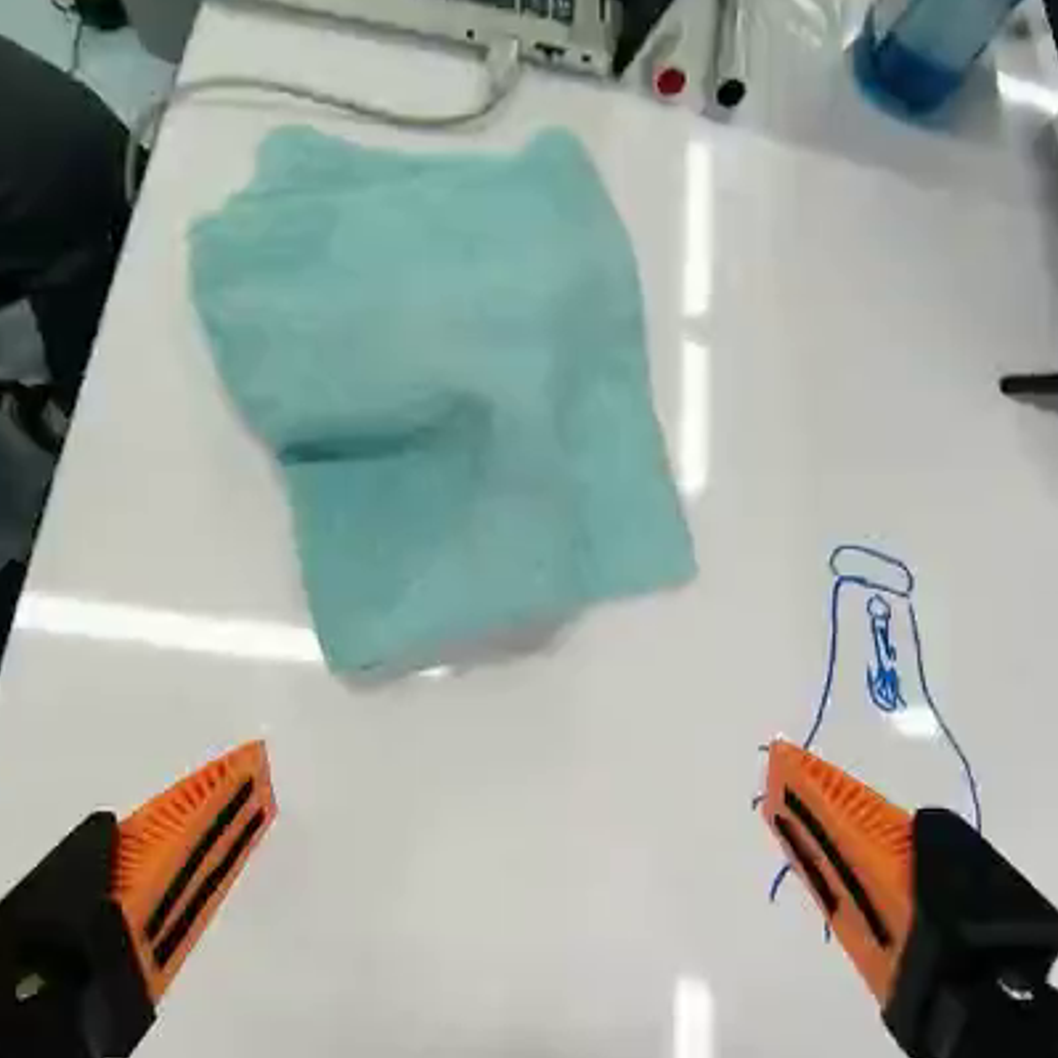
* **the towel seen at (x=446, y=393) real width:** 7.2 inches
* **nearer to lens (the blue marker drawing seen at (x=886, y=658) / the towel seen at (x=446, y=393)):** the towel
